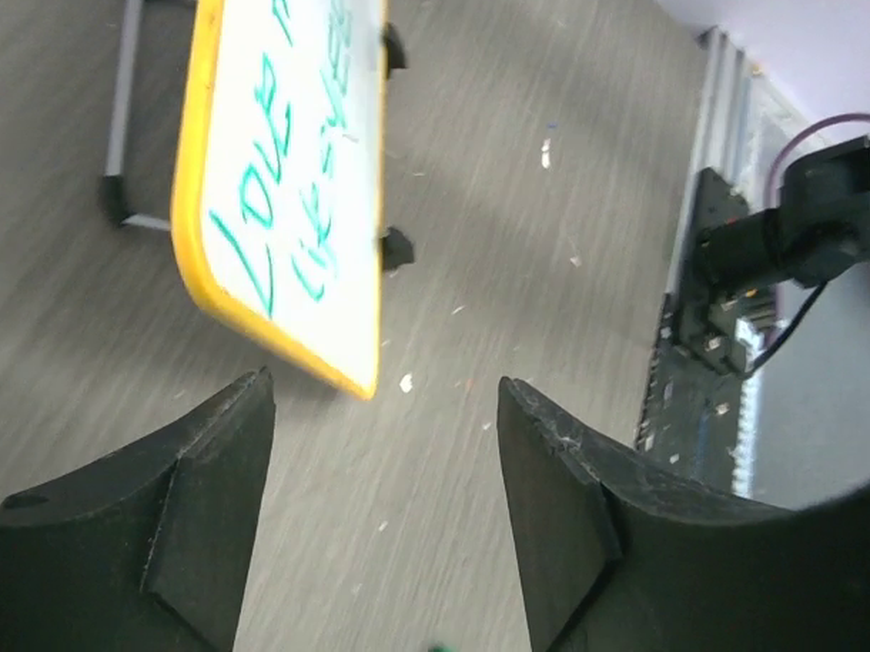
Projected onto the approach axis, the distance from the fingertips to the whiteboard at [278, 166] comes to 3 inches.
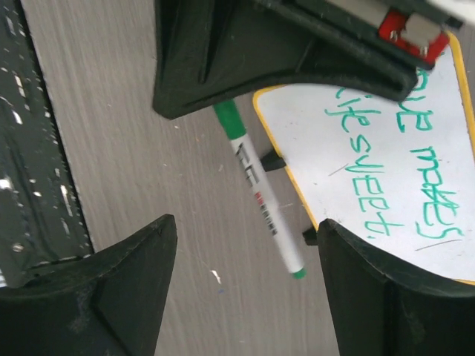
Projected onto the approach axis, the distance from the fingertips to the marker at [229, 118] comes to 2 inches.
